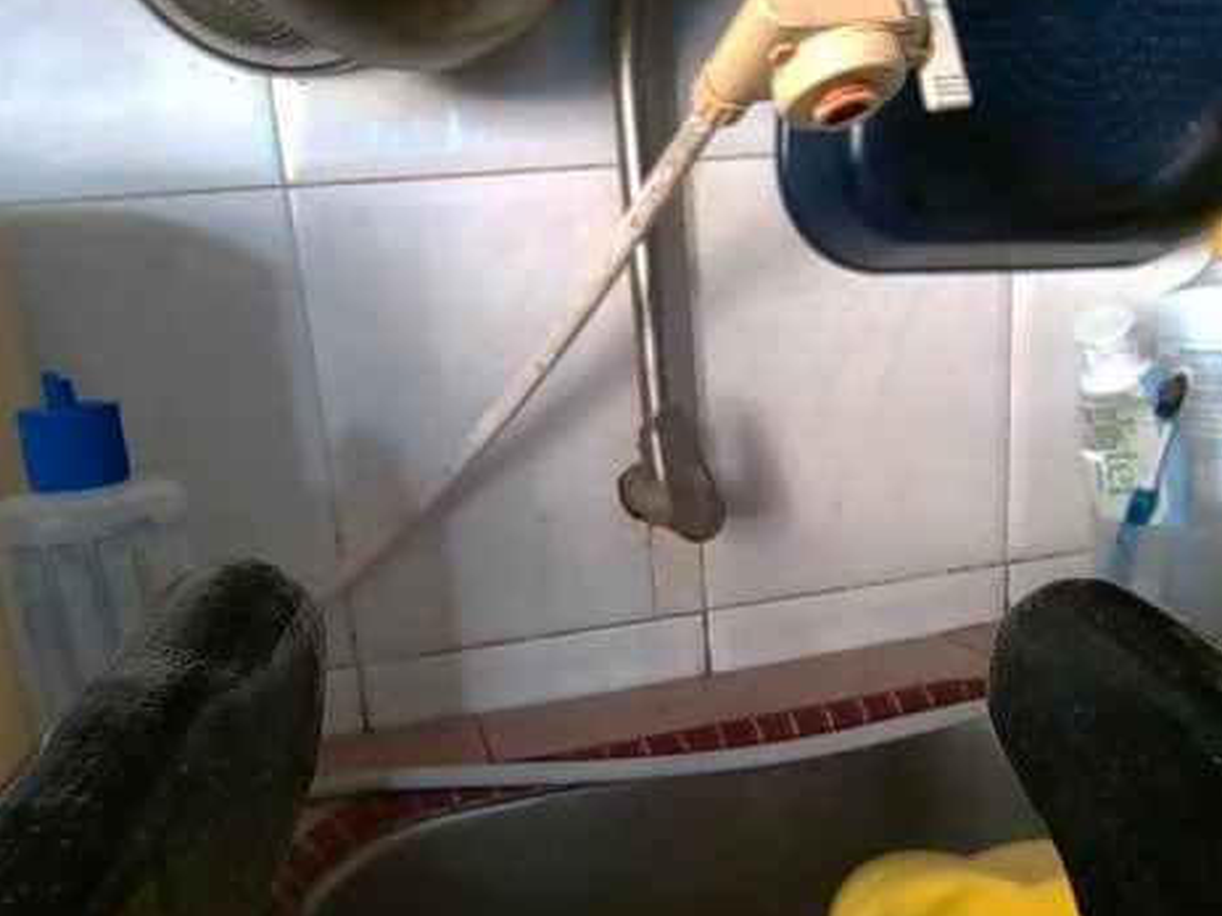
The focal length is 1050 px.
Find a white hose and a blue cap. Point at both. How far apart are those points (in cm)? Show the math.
White hose: pixel (698, 130), depth: about 39.1 cm
Blue cap: pixel (69, 439), depth: about 33.4 cm
Offset across the image: about 24.0 cm
Depth offset = 39.1 - 33.4 = 5.7 cm
Distance = sqrt(offset across the image^2 + depth offset^2) = sqrt(24.0^2 + 5.7^2) = 24.7 cm
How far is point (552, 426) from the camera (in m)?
0.552
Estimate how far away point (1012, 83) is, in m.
0.519
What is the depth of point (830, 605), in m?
0.619
